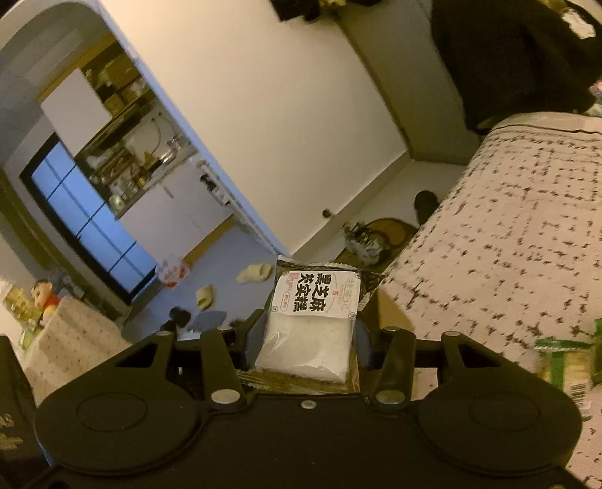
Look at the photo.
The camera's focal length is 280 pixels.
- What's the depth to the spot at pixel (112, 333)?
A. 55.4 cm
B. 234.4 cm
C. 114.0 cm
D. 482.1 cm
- A
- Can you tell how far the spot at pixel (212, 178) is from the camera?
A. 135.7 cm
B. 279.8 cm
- A
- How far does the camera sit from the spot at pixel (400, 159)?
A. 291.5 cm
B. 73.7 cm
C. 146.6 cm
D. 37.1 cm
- C
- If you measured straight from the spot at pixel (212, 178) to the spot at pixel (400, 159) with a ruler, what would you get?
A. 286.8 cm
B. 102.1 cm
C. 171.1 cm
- B
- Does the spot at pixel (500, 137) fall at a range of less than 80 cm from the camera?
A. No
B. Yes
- B
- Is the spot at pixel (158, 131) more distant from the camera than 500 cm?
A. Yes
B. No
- B
